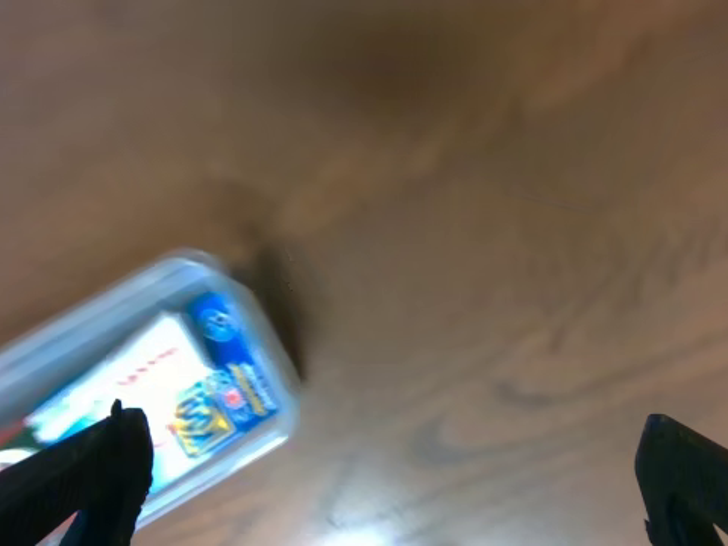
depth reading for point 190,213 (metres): 0.422
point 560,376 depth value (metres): 0.381
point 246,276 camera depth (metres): 0.412
